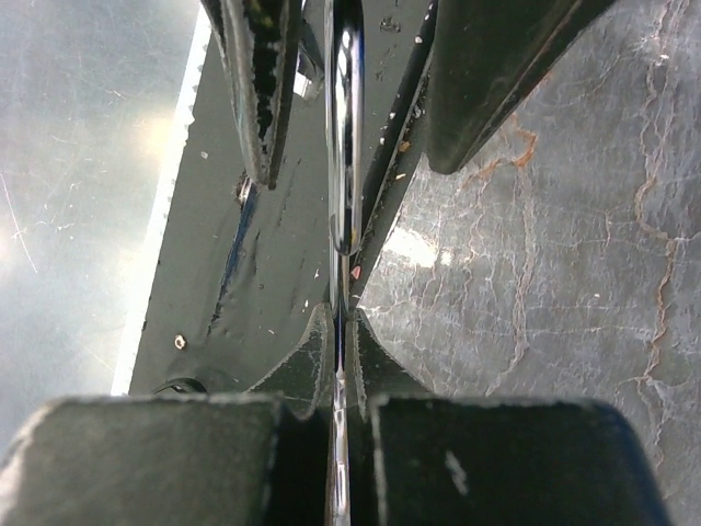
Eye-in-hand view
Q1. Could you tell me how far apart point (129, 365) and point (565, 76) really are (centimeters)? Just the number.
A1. 29.4

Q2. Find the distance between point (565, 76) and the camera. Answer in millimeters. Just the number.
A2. 160

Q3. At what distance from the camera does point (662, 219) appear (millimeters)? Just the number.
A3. 151

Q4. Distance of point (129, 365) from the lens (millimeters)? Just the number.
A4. 284

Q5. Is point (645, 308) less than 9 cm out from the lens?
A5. No

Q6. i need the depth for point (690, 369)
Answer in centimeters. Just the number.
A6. 15.2

